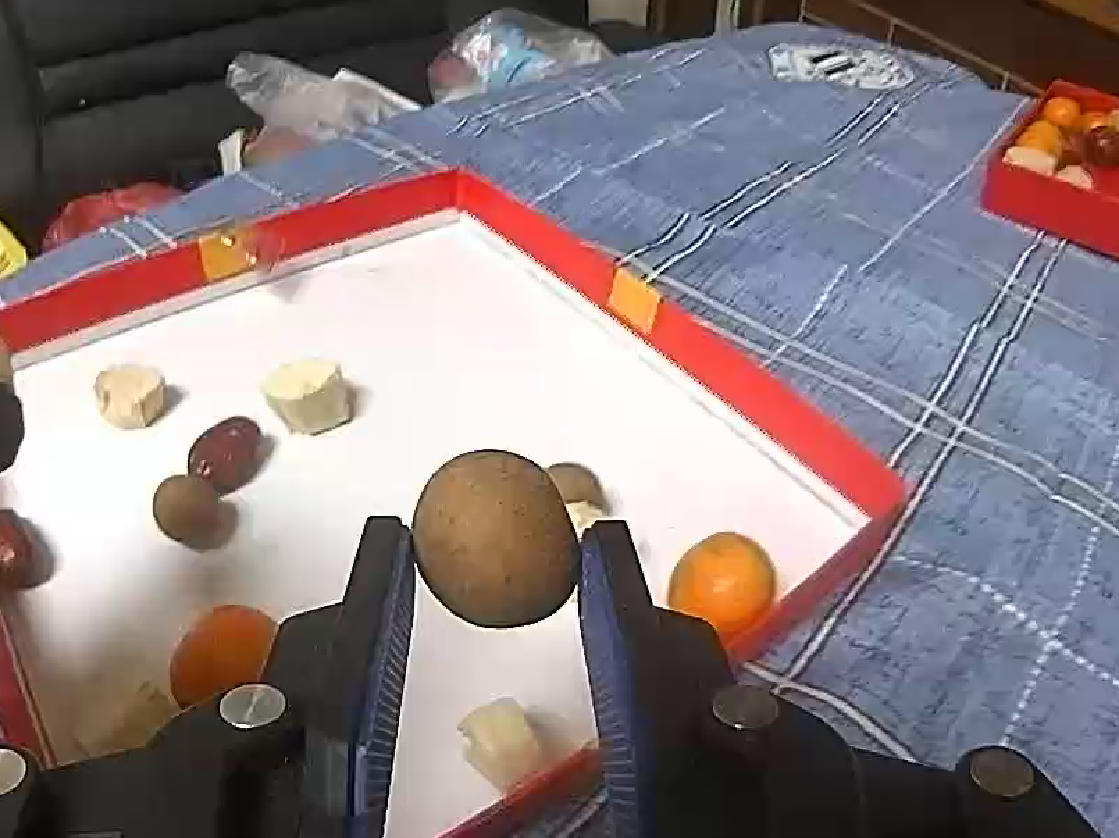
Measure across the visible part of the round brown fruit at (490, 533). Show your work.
Physical span ≈ 2.5 cm
Endpoints: (461, 454), (524, 624)
Apparent span = √((524 - 461)² + (624 - 454)²) = 181 px
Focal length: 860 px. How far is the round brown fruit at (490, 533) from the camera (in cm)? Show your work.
Distance = focal length · physical span / apparent span = 860 · 2.5 / 181 = 11.9 cm
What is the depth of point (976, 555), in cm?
25.4
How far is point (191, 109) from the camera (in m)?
1.072
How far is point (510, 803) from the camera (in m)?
0.170
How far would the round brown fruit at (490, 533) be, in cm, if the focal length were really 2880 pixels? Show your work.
Distance = focal length · physical span / apparent span = 2880 · 2.5 / 181 = 39.8 cm
